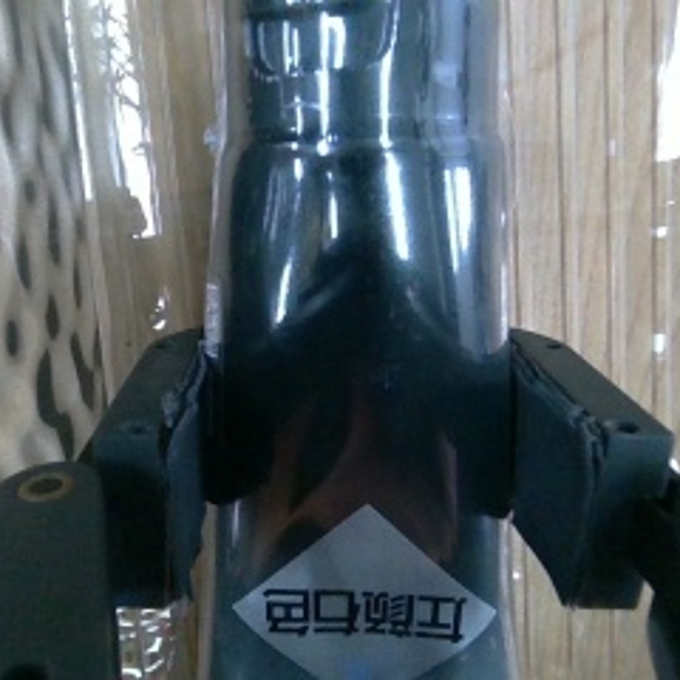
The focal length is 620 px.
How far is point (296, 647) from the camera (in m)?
0.087
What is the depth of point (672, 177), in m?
0.128
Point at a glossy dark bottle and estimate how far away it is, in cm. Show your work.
Pixel: (355, 330)
Edge pixels: (208, 340), (502, 340)
Apparent size = 502 - 208 = 294 px
Physical size ≈ 4.2 cm
Distance = focal length · physical size / apparent size = 620 · 4.2 / 294 = 8.9 cm
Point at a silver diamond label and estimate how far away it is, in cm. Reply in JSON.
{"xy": [361, 610], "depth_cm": 8.5}
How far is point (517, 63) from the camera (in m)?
0.124
